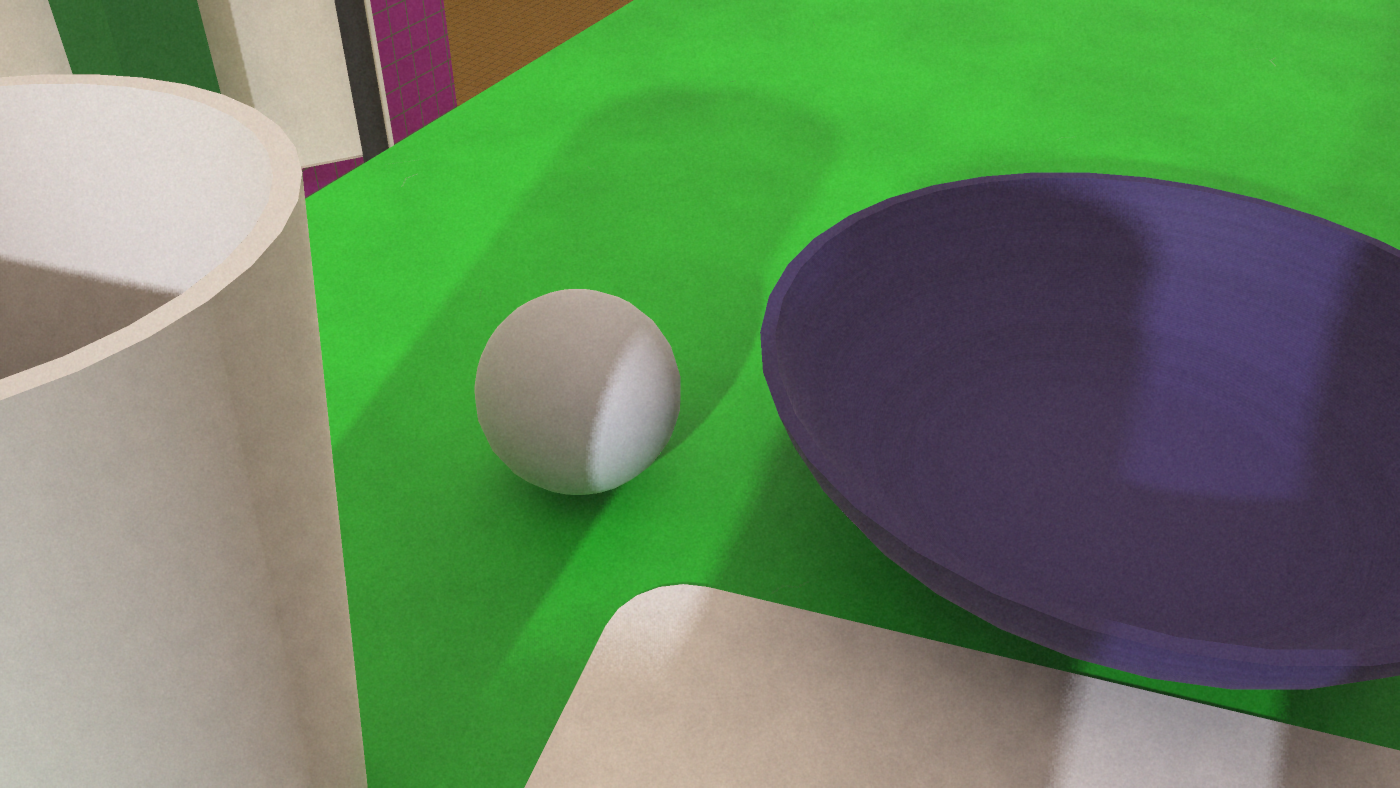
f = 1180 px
measured depth of the bowl at (1113, 418)	10.5 inches
camera depth of the point at (1231, 658)	6.6 inches
range to the ball at (577, 391)	8.8 inches
point-to-point distance the bowl at (1113, 418)–the ball at (577, 391)	4.9 inches
camera-to-point at (635, 293) distance	12.5 inches
